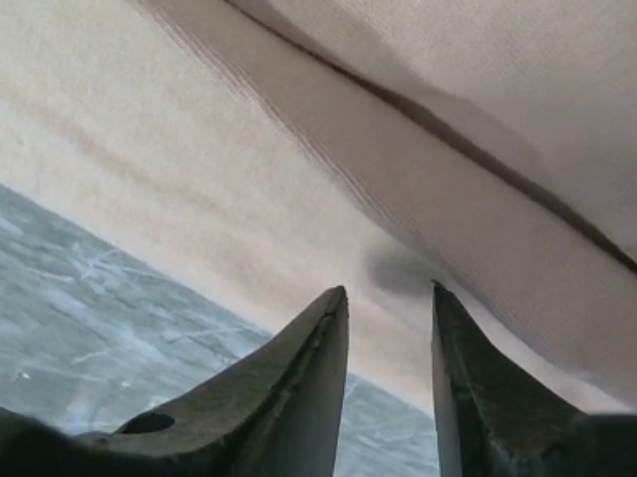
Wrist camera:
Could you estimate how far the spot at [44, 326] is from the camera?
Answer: 27 cm
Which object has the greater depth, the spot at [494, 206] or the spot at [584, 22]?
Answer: the spot at [494, 206]
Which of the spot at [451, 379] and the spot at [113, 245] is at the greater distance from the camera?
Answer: the spot at [113, 245]
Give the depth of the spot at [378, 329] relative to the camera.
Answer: 18 cm
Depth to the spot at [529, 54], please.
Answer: 10 cm
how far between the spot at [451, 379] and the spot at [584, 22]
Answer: 6 cm
